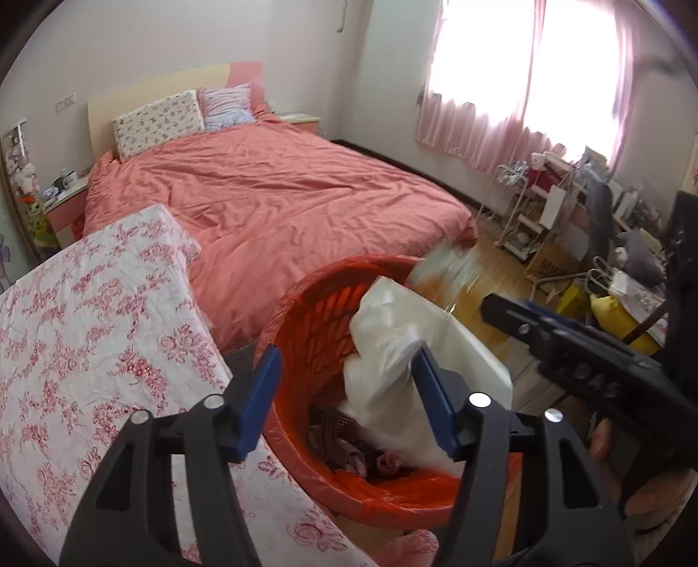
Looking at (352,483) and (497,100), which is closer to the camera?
(352,483)

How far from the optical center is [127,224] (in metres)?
0.295

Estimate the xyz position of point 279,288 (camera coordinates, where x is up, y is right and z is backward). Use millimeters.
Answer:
(-7, -150, -579)

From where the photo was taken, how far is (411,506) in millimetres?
138

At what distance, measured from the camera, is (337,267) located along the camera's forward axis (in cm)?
28.2

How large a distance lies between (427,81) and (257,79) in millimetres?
1472

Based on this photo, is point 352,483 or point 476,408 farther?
point 352,483

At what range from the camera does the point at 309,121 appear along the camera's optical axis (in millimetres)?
2040

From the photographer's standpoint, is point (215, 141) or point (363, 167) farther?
point (215, 141)

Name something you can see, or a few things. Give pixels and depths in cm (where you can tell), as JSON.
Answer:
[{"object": "white plastic bag", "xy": [392, 349], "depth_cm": 11.6}, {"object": "salmon duvet", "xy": [284, 196], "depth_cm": 89.7}, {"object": "orange-red bin", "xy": [305, 322], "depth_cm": 28.0}, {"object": "pink floral cloth", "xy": [87, 349]}]

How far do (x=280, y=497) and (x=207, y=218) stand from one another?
2.689 feet

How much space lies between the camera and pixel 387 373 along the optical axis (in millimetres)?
111

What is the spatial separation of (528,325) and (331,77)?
121.43 inches

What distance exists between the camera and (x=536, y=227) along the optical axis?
1.462 m

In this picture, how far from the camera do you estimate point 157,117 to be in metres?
1.210

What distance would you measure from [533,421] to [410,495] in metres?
0.159

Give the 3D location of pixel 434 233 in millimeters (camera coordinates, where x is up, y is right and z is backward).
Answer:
(181, 299, -881)

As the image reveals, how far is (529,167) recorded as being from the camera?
4.521 ft
